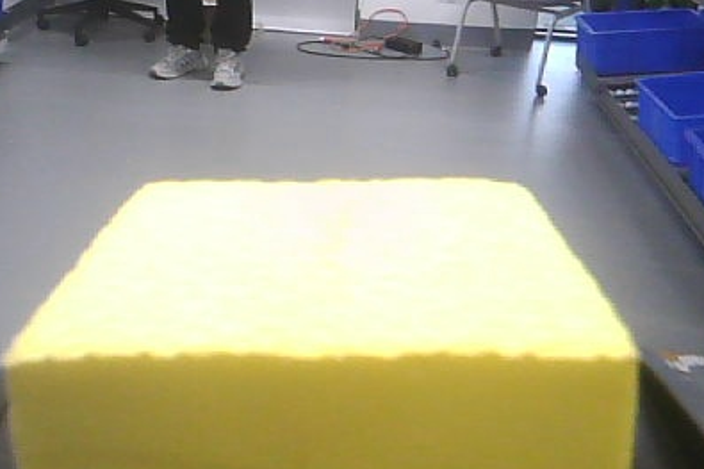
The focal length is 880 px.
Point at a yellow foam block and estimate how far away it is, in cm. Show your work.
Pixel: (328, 345)
Edge pixels: (11, 403), (637, 403)
Apparent size = 637 − 11 = 626 px
Real size ≈ 5.3 cm
Distance from the camera = focal length × real size ÷ apparent size = 880 × 5.3 ÷ 626 = 7.5 cm
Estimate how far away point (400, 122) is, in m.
3.27
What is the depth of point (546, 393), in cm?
7.3
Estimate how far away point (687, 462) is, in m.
0.09
